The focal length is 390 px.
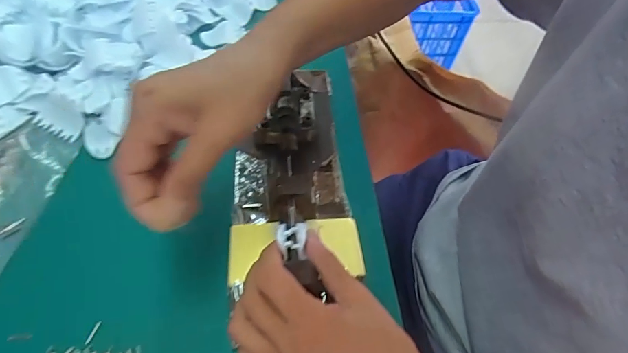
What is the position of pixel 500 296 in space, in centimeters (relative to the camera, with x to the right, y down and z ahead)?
(14.8, 9.5, 31.2)

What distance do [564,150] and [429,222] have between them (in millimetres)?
228

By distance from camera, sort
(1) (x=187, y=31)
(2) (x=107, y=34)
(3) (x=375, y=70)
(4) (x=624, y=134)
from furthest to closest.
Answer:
(3) (x=375, y=70) → (1) (x=187, y=31) → (2) (x=107, y=34) → (4) (x=624, y=134)

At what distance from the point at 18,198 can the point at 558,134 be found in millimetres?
422

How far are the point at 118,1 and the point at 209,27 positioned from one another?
0.100 m

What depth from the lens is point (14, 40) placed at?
0.378 meters

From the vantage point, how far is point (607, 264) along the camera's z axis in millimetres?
218

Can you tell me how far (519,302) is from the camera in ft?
0.938

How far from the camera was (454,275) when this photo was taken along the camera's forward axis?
0.396 meters

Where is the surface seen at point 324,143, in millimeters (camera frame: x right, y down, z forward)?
(11, -32, 389)

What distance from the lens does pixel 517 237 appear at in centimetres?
28.2

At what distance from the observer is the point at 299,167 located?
1.212 feet

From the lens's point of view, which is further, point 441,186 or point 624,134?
point 441,186

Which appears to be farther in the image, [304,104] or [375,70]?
[375,70]

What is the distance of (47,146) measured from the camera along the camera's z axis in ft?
1.197

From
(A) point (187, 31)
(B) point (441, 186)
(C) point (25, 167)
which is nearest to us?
(C) point (25, 167)

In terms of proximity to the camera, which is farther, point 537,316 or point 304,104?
point 304,104

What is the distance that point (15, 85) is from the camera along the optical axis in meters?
0.375

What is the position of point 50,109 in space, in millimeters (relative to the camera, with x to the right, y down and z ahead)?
(-254, -65, 378)

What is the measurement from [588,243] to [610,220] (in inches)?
0.71

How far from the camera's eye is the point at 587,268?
22.7 cm

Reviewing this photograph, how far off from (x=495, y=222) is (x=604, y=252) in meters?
0.092

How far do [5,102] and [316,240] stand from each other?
0.323m
